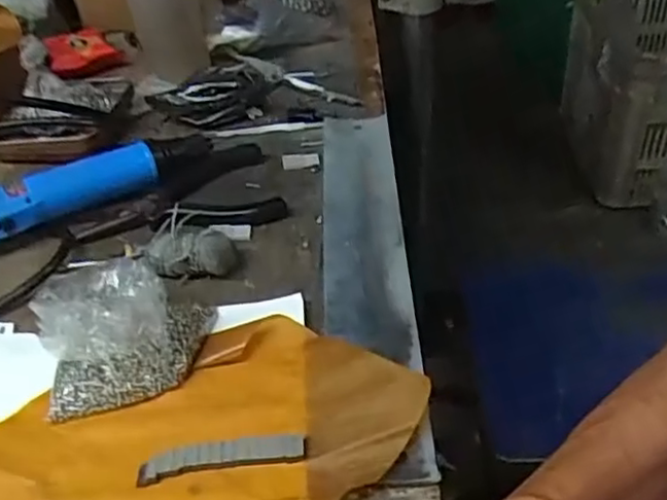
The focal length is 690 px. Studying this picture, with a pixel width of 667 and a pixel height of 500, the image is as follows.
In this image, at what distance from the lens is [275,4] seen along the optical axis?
826mm

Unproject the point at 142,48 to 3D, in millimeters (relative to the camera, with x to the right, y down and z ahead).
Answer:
(-211, -223, 761)

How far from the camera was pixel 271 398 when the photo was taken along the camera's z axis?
1.175 ft

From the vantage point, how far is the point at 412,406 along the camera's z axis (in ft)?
1.059

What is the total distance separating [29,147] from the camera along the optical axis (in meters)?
0.588

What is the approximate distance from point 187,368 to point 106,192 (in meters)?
0.192

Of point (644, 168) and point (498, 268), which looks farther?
point (644, 168)

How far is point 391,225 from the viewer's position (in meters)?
0.469

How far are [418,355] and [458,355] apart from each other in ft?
2.909

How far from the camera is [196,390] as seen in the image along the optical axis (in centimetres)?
36.9

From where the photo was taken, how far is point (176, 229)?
446mm

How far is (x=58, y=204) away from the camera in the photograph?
0.489 metres

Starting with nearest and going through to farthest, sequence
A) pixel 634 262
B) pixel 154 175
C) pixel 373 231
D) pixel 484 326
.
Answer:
pixel 373 231, pixel 154 175, pixel 484 326, pixel 634 262

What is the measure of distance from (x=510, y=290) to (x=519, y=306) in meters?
0.032

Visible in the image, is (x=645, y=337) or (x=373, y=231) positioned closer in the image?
(x=373, y=231)

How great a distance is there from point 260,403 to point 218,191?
0.212 metres

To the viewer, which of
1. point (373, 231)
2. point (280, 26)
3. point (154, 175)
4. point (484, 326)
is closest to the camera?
point (373, 231)

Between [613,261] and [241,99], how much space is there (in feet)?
3.259

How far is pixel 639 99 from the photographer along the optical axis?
140.1 centimetres

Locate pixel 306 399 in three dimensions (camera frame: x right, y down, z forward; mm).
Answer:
(-14, 77, 352)

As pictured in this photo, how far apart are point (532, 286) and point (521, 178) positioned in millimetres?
438

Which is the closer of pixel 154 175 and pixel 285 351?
pixel 285 351

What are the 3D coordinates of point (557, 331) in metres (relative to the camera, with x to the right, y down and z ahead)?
(0.398, 0.146, 1.223)
